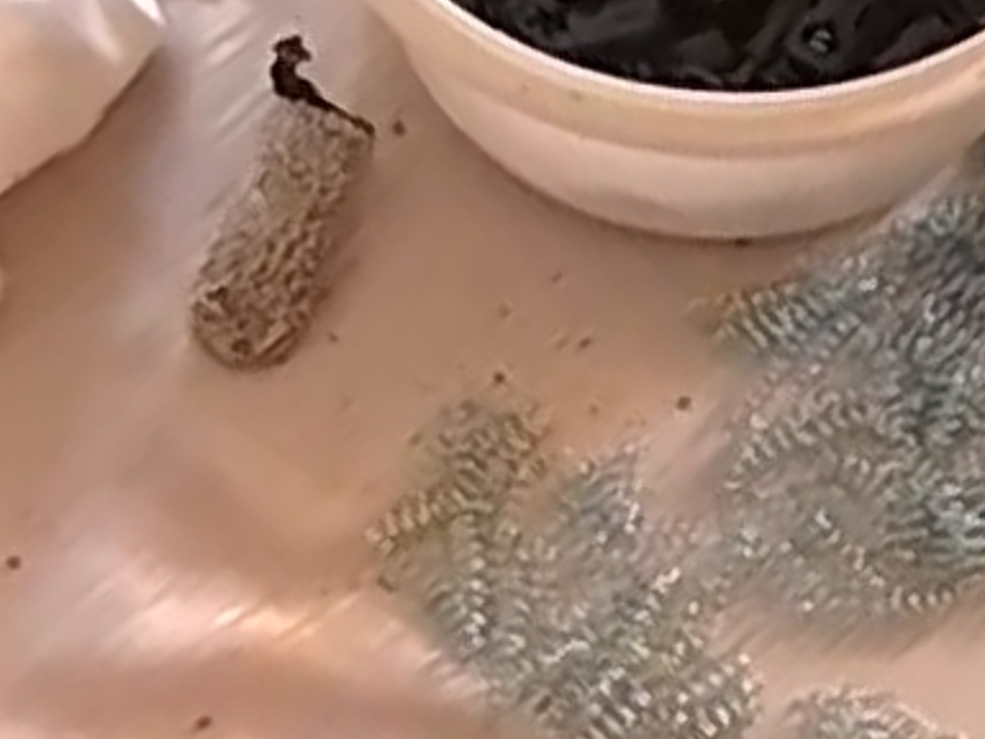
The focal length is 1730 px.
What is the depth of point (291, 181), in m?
0.342
